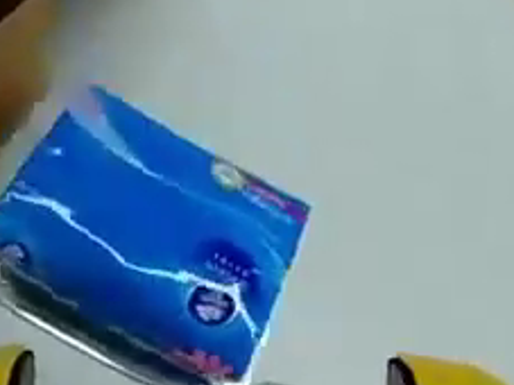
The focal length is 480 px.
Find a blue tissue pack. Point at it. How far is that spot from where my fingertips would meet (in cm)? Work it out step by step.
Where the fingertips would meet: pixel (232, 342), depth ~ 12.8 cm
Blue tissue pack: pixel (150, 243), depth ~ 19.7 cm
Ahead = object depth - fingertip depth = 19.7 - 12.8 = 6.9 cm
Right of the fingertips ~ -2.9 cm
Down from the fingertips ~ -1.5 cm
Distance = sqrt(ahead**2 + right**2 + down**2) = sqrt(6.9**2 + (-2.9)**2 + (-1.5)**2) = 7.6 cm
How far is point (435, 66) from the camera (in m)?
0.424
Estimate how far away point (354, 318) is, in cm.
27.1
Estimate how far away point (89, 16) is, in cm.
34.5
